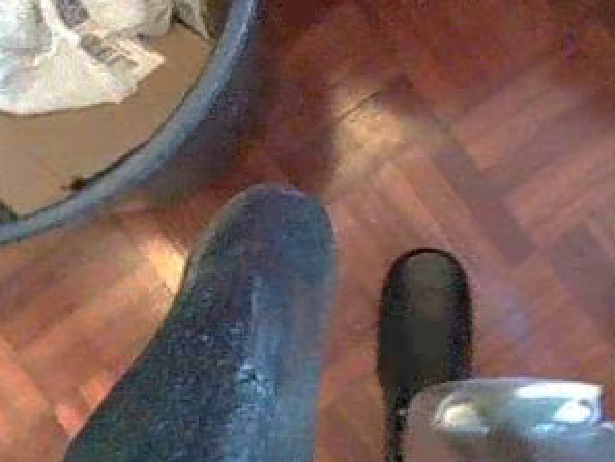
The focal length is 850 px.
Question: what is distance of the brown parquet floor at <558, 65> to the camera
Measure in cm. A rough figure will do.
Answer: 65

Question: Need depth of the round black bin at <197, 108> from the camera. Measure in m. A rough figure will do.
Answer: 0.38

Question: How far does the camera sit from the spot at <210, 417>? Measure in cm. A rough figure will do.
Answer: 6

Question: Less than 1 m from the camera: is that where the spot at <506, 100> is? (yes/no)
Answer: yes

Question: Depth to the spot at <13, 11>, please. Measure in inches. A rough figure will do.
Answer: 20

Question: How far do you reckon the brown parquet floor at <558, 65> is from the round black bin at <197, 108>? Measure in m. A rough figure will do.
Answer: 0.38

